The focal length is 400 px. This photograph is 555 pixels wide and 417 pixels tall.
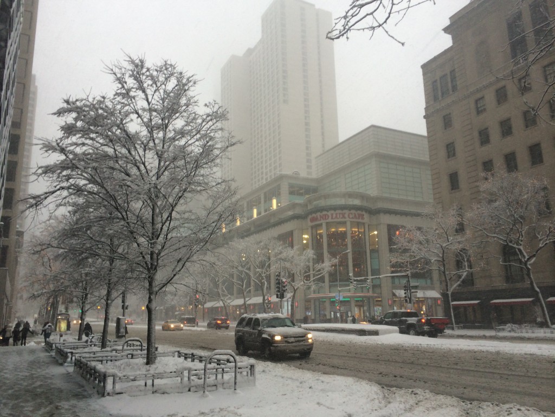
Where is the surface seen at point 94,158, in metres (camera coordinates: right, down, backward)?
(-5.30, -1.45, -11.66)

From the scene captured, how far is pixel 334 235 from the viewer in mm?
65562

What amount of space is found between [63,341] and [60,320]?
77.9 feet

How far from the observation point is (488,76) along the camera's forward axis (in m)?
41.4

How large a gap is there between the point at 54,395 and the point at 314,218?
59184 mm

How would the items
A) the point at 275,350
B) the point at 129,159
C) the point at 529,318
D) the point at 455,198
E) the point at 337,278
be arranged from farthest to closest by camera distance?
1. the point at 337,278
2. the point at 455,198
3. the point at 529,318
4. the point at 275,350
5. the point at 129,159

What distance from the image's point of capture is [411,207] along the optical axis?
73.4m

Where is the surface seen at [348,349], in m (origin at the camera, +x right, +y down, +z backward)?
(3.56, 7.07, -20.27)

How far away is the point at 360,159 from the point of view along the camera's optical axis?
78.4 meters

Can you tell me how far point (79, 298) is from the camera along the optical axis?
25312mm

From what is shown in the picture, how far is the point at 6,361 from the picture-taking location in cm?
1628

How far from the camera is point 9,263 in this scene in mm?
50500

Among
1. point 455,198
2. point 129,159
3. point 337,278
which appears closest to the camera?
point 129,159

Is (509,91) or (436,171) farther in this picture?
(436,171)

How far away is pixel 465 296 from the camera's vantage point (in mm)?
41406

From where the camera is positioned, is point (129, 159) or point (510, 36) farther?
point (510, 36)

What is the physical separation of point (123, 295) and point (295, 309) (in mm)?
50040

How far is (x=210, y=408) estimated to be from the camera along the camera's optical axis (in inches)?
314

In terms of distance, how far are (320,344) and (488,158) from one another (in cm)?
2881

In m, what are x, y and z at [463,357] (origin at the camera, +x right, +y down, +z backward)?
(7.27, 5.82, -15.77)

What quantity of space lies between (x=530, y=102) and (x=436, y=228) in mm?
13827

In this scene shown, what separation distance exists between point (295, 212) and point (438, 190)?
3187 cm

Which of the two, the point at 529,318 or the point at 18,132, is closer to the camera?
the point at 529,318
